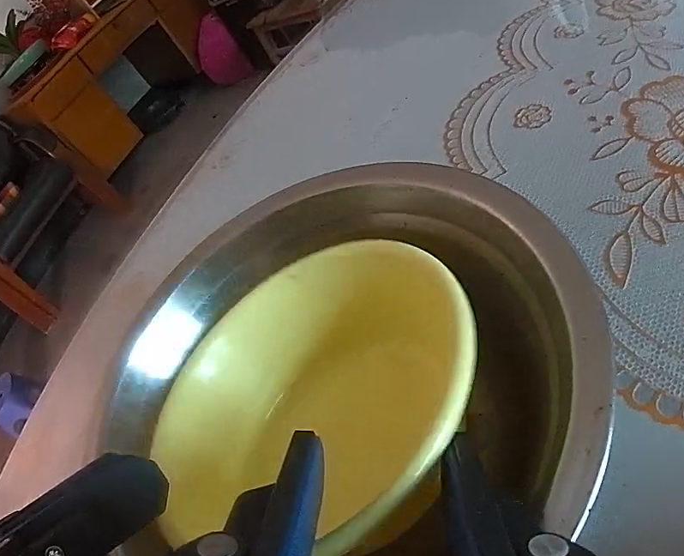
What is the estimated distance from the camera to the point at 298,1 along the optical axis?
6.263 ft

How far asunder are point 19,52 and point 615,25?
2819 mm

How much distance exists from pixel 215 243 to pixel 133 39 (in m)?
2.693

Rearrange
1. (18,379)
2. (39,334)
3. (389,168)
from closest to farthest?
(389,168), (18,379), (39,334)

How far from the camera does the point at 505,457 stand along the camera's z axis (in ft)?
0.445

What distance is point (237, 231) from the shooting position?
0.202 m

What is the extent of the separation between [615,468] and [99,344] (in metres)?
0.291

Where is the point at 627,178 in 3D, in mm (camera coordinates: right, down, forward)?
(120, -44, 197)

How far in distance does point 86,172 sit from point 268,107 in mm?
2294

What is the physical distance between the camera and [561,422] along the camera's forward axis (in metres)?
0.109

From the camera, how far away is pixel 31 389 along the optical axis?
1846 millimetres

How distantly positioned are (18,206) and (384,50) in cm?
233.0

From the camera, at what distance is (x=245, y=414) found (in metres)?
0.185

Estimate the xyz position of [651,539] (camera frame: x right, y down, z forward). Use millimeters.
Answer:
(87, 74, 118)

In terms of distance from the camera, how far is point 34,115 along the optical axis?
207.2cm

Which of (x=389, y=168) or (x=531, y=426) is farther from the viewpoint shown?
(x=389, y=168)

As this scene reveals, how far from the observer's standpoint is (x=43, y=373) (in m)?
1.919

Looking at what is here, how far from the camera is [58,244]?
96.29 inches

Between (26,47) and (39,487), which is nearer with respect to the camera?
(39,487)

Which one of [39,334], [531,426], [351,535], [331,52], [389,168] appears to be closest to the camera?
[351,535]

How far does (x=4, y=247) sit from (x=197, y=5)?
1589mm

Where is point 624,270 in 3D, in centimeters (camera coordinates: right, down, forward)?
(10.3, -0.4, 17.4)

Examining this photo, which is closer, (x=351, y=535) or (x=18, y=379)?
(x=351, y=535)
